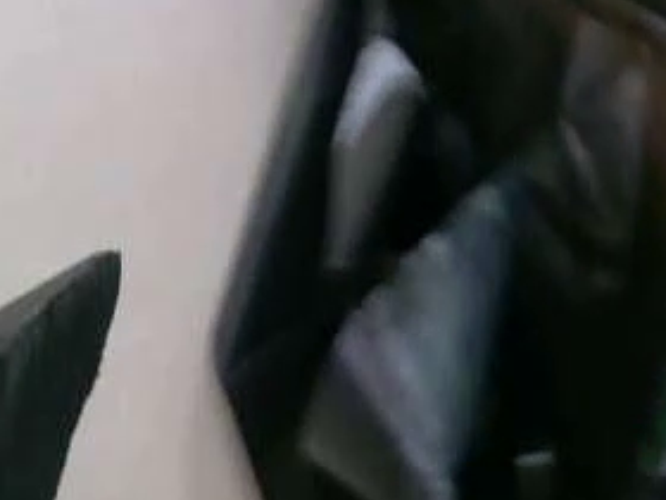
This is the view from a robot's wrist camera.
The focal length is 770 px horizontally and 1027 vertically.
**Question:** Give me the direct distance from pixel (293, 53) to pixel (122, 44). Give it in meters. Round it. Reply in plain English.
**Answer:** Best guess: 0.09 m.

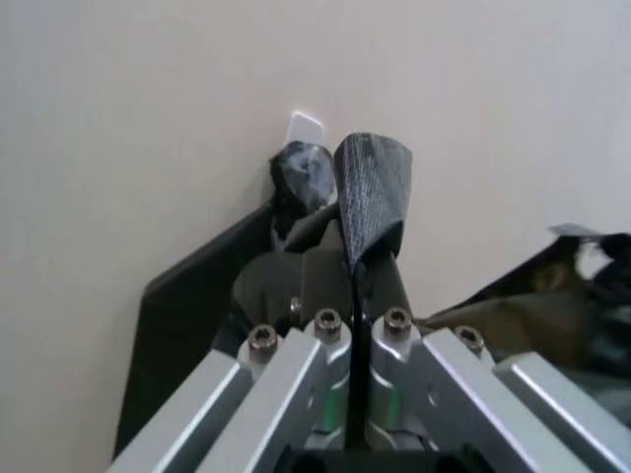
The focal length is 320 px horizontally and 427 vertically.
**Question:** Give me the direct distance from pixel (177, 338) to pixel (397, 123). Give it in meters. Round it. Reply in plain English.
**Answer:** Best guess: 0.39 m.

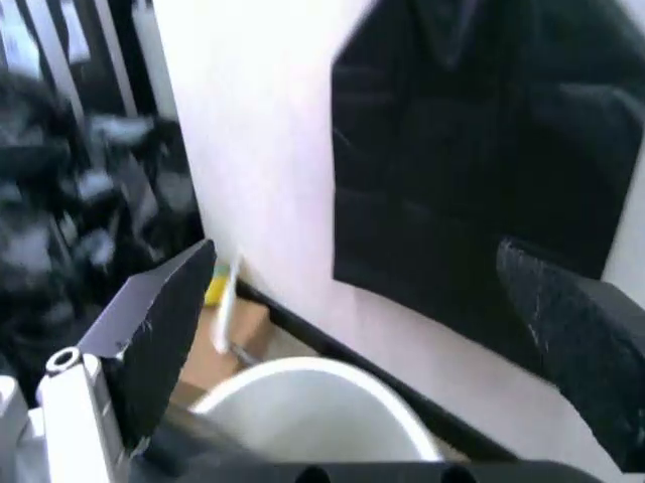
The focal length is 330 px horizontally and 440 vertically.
**Question:** Give me the direct distance from pixel (94, 298) to pixel (391, 438). Give it in meters. Round it. Reply in plain English.
**Answer:** Best guess: 0.62 m.

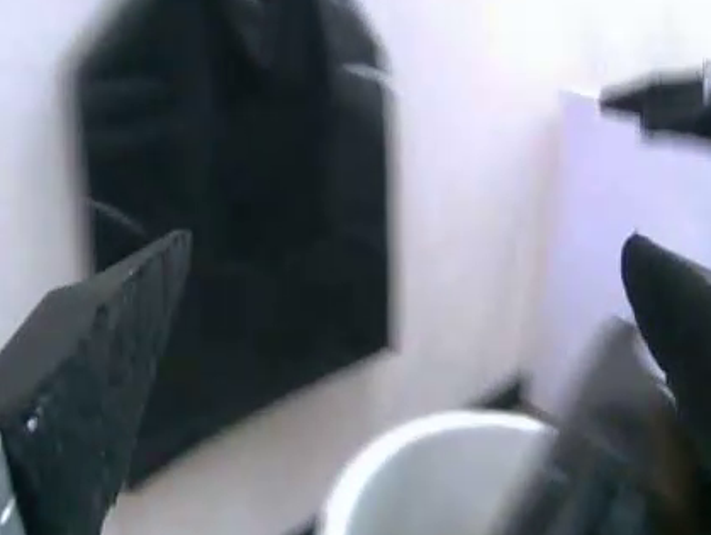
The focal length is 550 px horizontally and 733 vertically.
**Question:** Give me the direct distance from pixel (499, 367) to pixel (121, 138). Give it in meters. Round it. Reply in plain English.
**Answer:** Best guess: 0.67 m.

